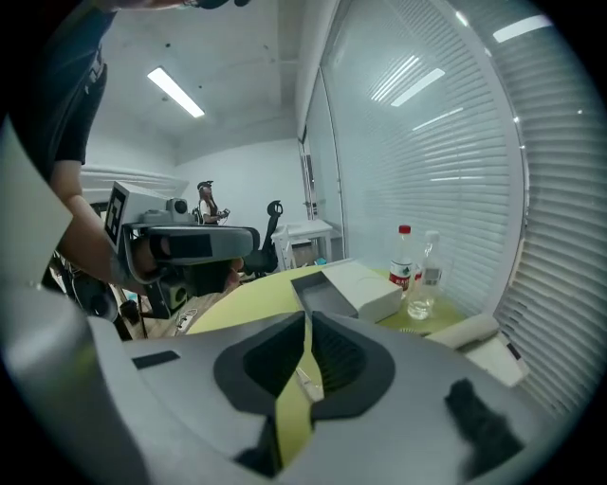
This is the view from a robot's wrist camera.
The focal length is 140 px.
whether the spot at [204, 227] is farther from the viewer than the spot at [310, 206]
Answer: no
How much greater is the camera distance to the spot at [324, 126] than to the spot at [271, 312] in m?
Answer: Around 0.81 meters, I think.
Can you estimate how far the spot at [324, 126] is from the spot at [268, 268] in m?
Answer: Roughly 1.71 meters in a straight line.
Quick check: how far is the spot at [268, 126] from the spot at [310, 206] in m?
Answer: I get 2.23 meters.
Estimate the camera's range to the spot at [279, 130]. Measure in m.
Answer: 2.90 meters or so.
